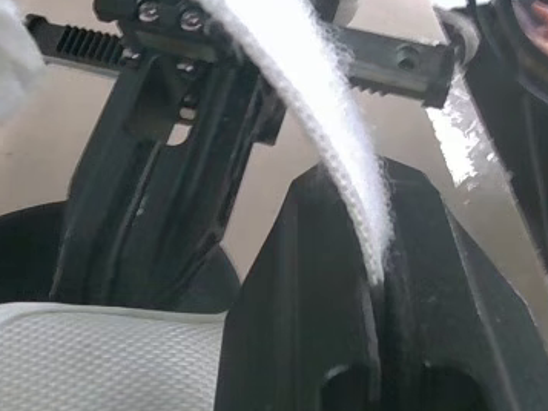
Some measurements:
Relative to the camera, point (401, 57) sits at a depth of 5 inches.
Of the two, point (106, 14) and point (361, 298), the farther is point (106, 14).
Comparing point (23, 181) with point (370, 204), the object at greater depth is point (23, 181).
